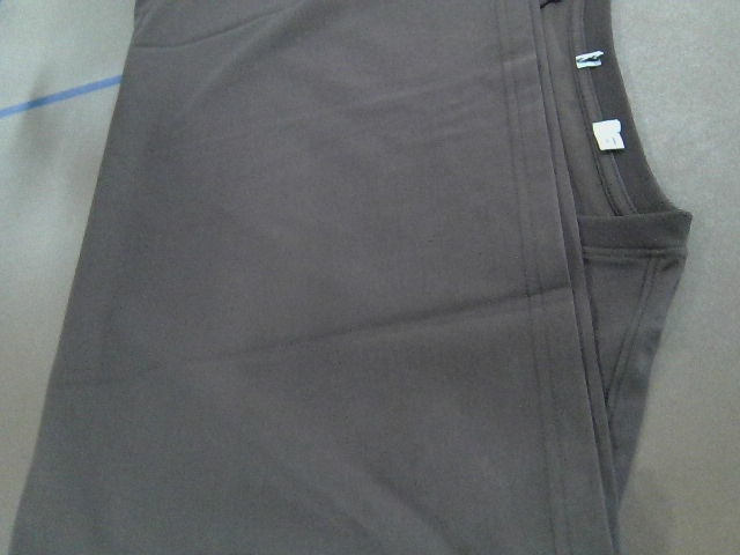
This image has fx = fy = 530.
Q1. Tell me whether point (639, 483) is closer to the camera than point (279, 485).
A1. Yes.

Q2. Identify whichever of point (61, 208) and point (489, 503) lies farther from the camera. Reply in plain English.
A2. Point (61, 208) sits farther back.

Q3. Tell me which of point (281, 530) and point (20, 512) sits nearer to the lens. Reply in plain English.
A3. Point (281, 530), by the look of it.

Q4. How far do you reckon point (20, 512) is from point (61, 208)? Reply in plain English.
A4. Approximately 244 millimetres.

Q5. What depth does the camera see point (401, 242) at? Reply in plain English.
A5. That's 322 millimetres.

